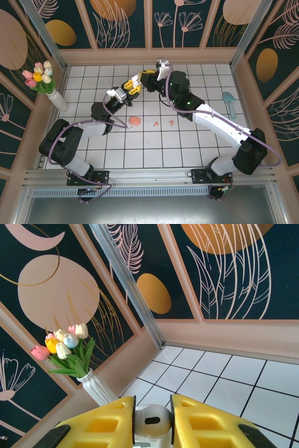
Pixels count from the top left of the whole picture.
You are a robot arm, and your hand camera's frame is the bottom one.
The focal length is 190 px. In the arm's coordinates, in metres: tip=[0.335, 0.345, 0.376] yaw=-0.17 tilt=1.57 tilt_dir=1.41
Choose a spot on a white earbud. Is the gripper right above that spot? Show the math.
White earbud: at (152, 419)
Going straight down, the gripper lands at: (153, 405)
Gap right in the image ≈ 0.000 m
Gap up in the image ≈ -0.009 m
Image right, in the arm's axes = (cos(yaw), sin(yaw)) = (cos(-0.17), sin(-0.17)) = (0.986, -0.169)
Image up, in the arm's axes = (-sin(yaw), cos(yaw)) = (0.169, 0.986)
Move = gap right × image right + gap up × image up = 0.000 × (0.986, -0.169) + (-0.009) × (0.169, 0.986) = (-0.002, -0.009) m
Goal = tip + move = (0.335, 0.345) + (-0.002, -0.009) = (0.333, 0.336) m
Length of the move = √((-0.002)² + (-0.009)²) = 0.009 m
Lined up (within 0.02 m)? 0.009 < 0.02, so yes
